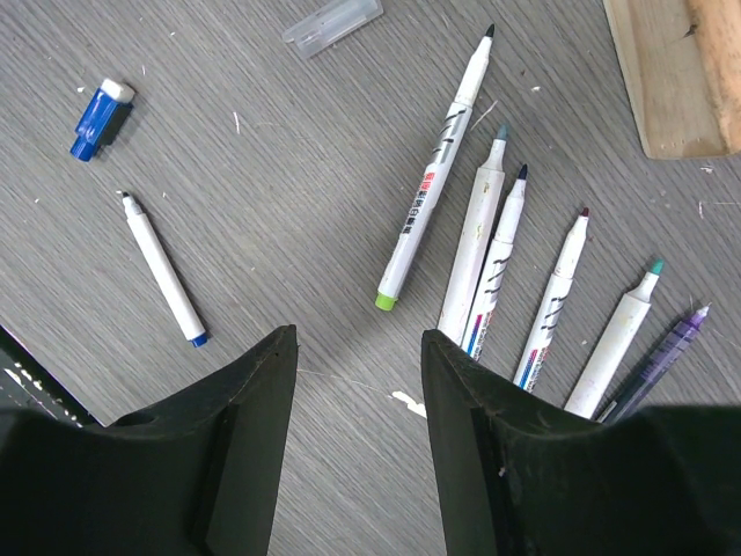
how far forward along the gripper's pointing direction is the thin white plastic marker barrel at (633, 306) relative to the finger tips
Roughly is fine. 5 centimeters
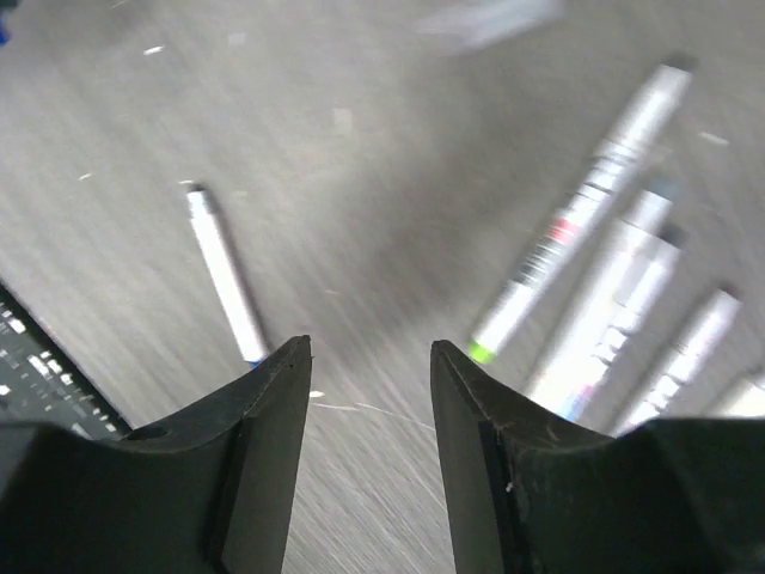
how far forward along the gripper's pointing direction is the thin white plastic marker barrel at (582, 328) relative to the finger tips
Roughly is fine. 3 centimeters
